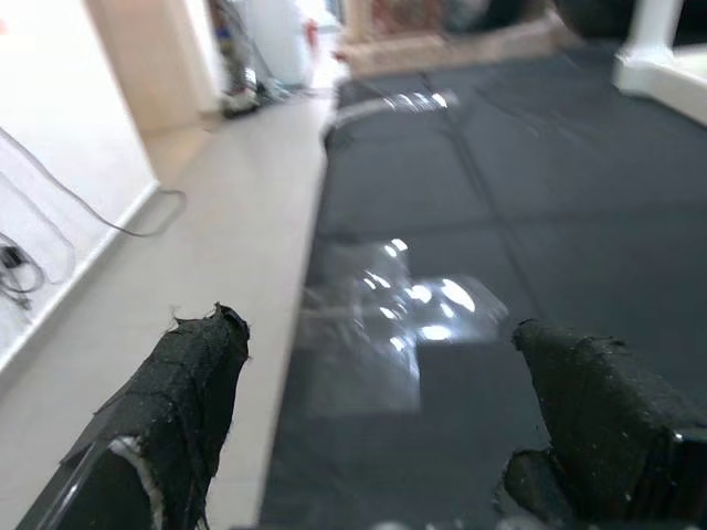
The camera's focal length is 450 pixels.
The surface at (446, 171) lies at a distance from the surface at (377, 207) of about 9.4 centimetres.
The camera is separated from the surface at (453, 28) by 112.2 centimetres.
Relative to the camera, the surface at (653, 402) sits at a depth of 6.4 centimetres.
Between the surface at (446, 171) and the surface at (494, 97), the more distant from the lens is the surface at (494, 97).
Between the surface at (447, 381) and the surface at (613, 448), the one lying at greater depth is the surface at (447, 381).
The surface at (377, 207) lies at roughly 42.4 centimetres from the camera.
